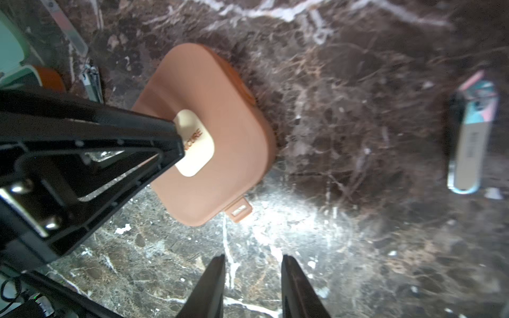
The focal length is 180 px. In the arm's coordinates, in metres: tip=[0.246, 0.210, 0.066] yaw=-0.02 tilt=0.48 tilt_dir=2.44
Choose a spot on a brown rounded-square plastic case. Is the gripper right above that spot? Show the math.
Brown rounded-square plastic case: at (195, 82)
Spot straight below the gripper: (279, 217)
Gap right in the picture ~ -0.053 m
Gap up in the picture ~ 0.096 m
Picture right, in the arm's axes = (cos(yaw), sin(yaw)) = (cos(-0.02), sin(-0.02)) = (1.000, -0.020)
Picture up, in the arm's axes = (-sin(yaw), cos(yaw)) = (0.020, 1.000)
Move = gap right * picture right + gap up * picture up = -0.053 * (1.000, -0.020) + 0.096 * (0.020, 1.000) = (-0.051, 0.097) m
Target = tip + move = (0.246, 0.210) + (-0.051, 0.097) = (0.195, 0.307) m
Length of the move = sqrt((-0.051)**2 + 0.097**2) = 0.110 m
Lined up (within 0.02 m)? 0.110 >= 0.02, so no
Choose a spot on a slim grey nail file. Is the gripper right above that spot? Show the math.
Slim grey nail file: at (66, 25)
Spot straight below the gripper: (279, 217)
Gap right in the picture ~ -0.233 m
Gap up in the picture ~ 0.168 m
Picture right, in the arm's axes = (cos(yaw), sin(yaw)) = (cos(-0.02), sin(-0.02)) = (1.000, -0.020)
Picture up, in the arm's axes = (-sin(yaw), cos(yaw)) = (0.020, 1.000)
Move = gap right * picture right + gap up * picture up = -0.233 * (1.000, -0.020) + 0.168 * (0.020, 1.000) = (-0.230, 0.173) m
Target = tip + move = (0.246, 0.210) + (-0.230, 0.173) = (0.016, 0.383) m
Length of the move = sqrt((-0.230)**2 + 0.173**2) = 0.288 m
Lined up (within 0.02 m)? 0.288 >= 0.02, so no
